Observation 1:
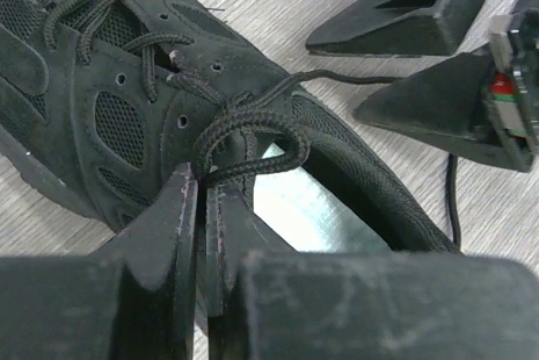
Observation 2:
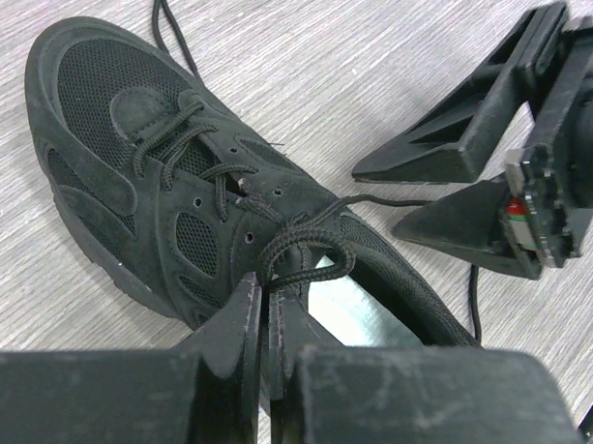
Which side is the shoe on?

left

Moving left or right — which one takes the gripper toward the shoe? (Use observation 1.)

left

